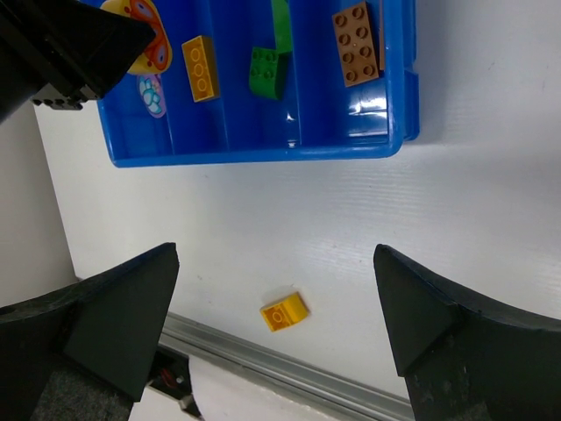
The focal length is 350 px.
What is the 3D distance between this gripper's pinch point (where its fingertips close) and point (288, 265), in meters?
0.273

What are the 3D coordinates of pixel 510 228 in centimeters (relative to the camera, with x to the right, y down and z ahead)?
(18.5, 1.7, 28.3)

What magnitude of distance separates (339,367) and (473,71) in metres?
0.348

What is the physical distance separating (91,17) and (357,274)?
0.325m

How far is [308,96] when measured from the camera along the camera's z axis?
29.7 centimetres

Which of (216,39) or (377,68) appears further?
(216,39)

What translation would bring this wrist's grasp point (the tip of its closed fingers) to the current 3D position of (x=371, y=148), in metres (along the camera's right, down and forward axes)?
(0.064, -0.061, 0.093)

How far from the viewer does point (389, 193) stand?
0.329 meters

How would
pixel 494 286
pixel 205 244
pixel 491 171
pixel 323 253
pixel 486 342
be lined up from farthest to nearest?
pixel 205 244
pixel 323 253
pixel 494 286
pixel 491 171
pixel 486 342

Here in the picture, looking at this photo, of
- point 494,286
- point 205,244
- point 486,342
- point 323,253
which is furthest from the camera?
point 205,244

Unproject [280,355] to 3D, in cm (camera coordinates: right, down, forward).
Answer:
(-1.1, 20.2, 46.9)

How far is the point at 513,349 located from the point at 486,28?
279mm

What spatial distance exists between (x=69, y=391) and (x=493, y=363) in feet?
0.293

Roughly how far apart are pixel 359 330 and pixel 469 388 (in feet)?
1.097

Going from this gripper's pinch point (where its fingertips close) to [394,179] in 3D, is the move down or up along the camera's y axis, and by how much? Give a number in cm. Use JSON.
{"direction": "up", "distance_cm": 4.6}

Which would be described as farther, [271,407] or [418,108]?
[271,407]

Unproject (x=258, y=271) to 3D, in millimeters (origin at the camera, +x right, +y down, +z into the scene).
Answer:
(-39, 82, 446)

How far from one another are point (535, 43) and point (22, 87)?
0.353 meters

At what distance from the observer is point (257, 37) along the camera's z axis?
35.0 cm

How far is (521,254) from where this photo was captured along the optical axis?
28.4cm

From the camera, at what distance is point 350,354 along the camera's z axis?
405 millimetres

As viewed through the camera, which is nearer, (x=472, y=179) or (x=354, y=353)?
(x=472, y=179)

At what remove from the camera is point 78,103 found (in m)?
0.250

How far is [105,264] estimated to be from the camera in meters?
0.659

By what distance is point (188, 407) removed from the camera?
0.631 meters

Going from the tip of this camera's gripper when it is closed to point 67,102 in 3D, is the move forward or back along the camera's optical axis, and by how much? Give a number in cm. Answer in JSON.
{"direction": "forward", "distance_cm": 9.6}

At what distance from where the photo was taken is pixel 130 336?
0.345 ft
